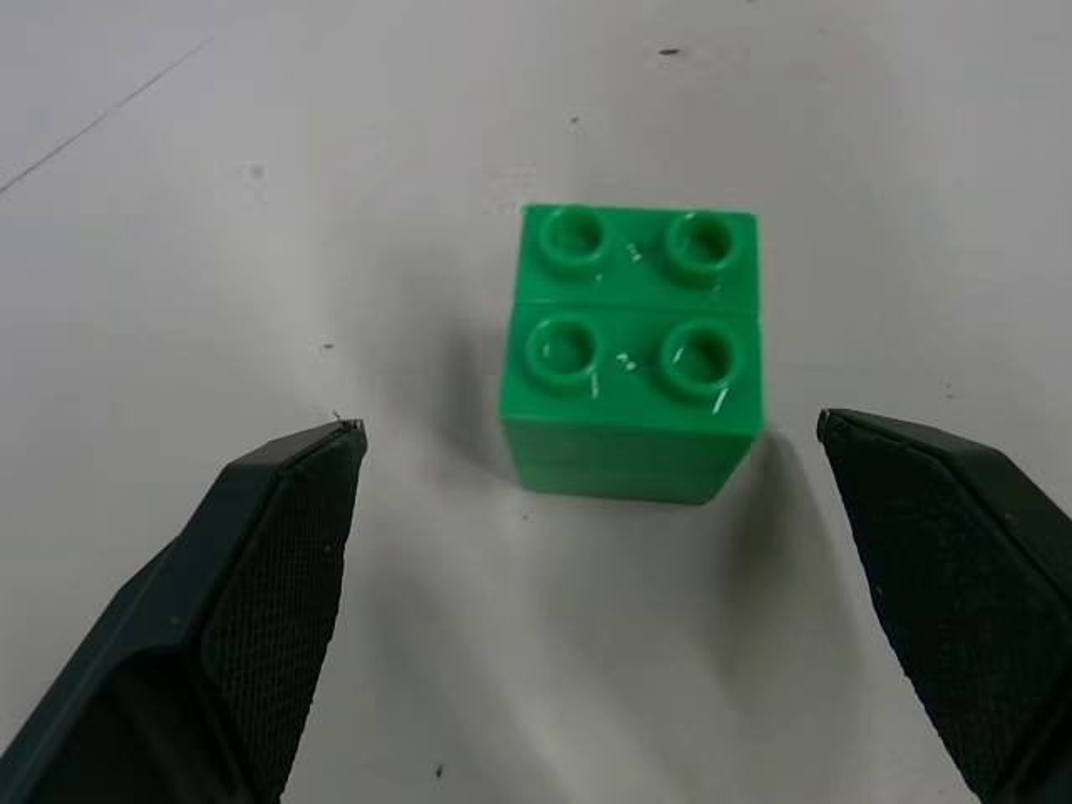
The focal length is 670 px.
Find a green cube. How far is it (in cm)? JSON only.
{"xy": [630, 397], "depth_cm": 8.2}
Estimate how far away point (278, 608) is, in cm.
6.8
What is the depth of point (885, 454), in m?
0.084
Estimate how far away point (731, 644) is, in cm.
10.0
